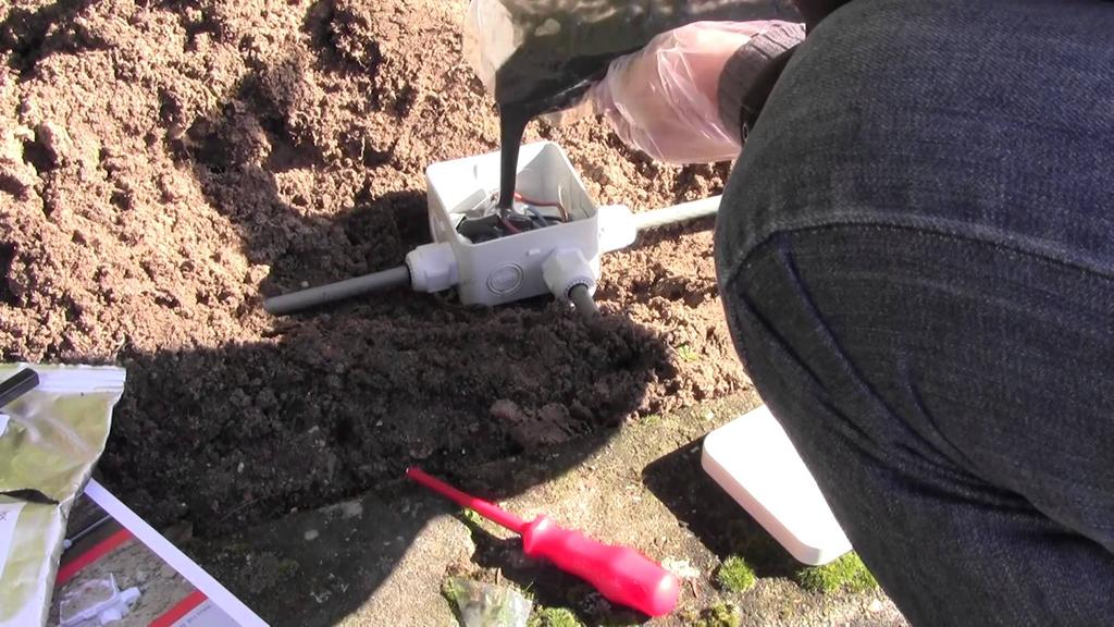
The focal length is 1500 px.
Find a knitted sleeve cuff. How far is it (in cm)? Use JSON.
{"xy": [752, 69], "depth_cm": 86.5}
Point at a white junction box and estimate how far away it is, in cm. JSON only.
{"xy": [527, 247], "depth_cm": 109.9}
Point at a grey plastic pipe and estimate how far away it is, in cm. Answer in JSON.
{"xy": [337, 292], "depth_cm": 111.2}
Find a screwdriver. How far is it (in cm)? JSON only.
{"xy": [578, 554], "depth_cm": 93.4}
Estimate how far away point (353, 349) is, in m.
1.034
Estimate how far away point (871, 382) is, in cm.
69.6
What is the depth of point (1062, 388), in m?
0.659
